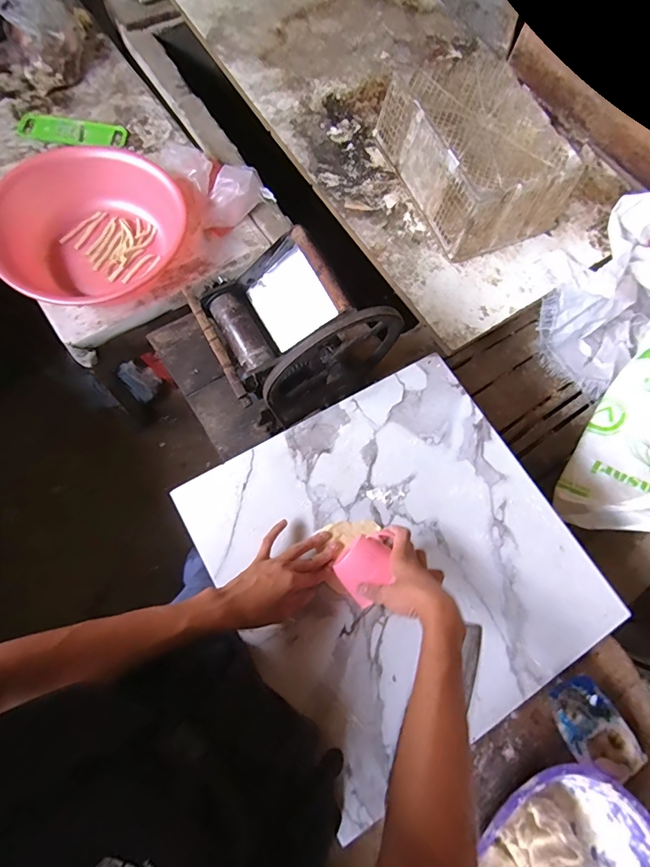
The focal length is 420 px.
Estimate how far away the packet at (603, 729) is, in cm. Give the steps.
Opposite edges: (559, 680), (628, 780)
Real size ~ 16.0 cm
Apparent size = sqrt((628 - 559)**2 + (780 - 680)**2) = 121 px
Distance from the camera = focal length * real size / apparent size = 420 * 16.0 / 121 = 55.5 cm
